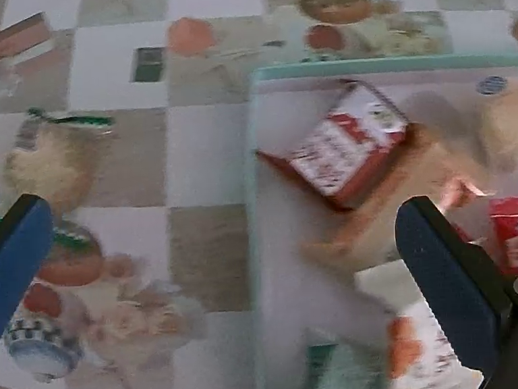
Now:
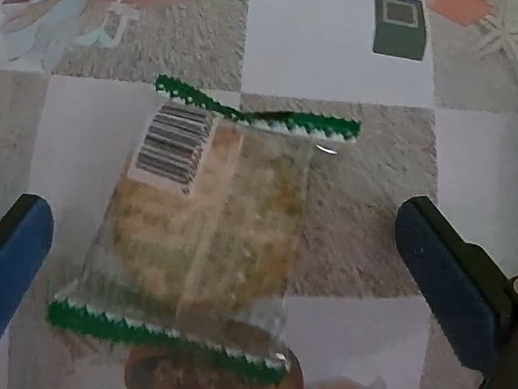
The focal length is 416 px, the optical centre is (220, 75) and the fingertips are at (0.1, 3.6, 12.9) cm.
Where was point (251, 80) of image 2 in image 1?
[72, 104]
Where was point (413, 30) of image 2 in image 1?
[157, 65]
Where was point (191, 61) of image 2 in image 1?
[45, 98]
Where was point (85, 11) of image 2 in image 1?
out of view
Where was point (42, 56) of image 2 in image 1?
out of view
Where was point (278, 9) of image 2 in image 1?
[86, 66]
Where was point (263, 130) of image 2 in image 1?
[64, 125]
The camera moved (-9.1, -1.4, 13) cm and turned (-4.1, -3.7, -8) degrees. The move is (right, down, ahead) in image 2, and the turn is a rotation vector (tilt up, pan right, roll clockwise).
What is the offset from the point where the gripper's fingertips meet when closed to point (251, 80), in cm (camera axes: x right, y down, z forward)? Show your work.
Match in image 1: (72, 104)
Lens distortion: too large to triangulate
Estimated depth ≈ 13.4 cm
Right of the camera = (x - centre x) * depth / focal length = (251 - 220) * 13.4 / 416 = 1.0 cm
Down from the camera = (y - centre y) * depth / focal length = (80 - 75) * 13.4 / 416 = 0.2 cm
Offset = (right, down, depth) - fingertips = (1.0, 0.2, 13.4) - (0.1, 3.6, 12.9) = (0.9, -3.4, 0.5) cm
Between the fingers? no
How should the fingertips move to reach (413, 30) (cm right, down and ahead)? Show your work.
Match in image 1: (157, 65)
Lens distortion: too large to triangulate
Estimated depth ≈ 13.8 cm
Right of the camera ≈ 7.0 cm
Down from the camera ≈ -1.6 cm
Offset = (right, down, depth) - fingertips = (7.0, -1.6, 13.8) - (0.1, 3.6, 12.9) = (6.9, -5.2, 0.9) cm
Between the fingers? no
